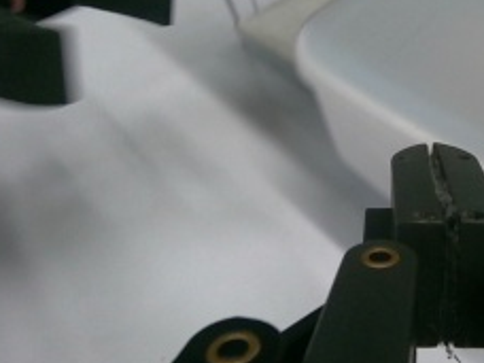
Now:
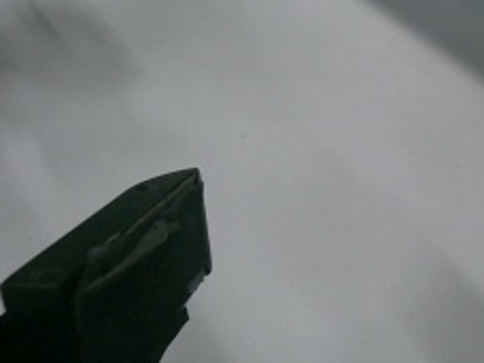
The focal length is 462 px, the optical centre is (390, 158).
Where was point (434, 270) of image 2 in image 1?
out of view
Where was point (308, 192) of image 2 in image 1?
out of view
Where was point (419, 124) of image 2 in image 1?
hidden
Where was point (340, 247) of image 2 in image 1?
out of view
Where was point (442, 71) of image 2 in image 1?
hidden
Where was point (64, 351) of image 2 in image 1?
on the gripper
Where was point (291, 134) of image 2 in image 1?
hidden
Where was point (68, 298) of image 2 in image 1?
on the gripper
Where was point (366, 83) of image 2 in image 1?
[297, 282]
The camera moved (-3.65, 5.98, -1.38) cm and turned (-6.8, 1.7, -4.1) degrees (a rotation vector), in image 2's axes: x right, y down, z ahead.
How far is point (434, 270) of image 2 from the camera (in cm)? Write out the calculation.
Same point in image 1: out of view, so can't triangulate
Depth by eye ≈ 15.9 cm
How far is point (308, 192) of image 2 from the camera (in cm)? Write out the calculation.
Same point in image 1: out of view, so can't triangulate
Depth by eye ≈ 18.1 cm
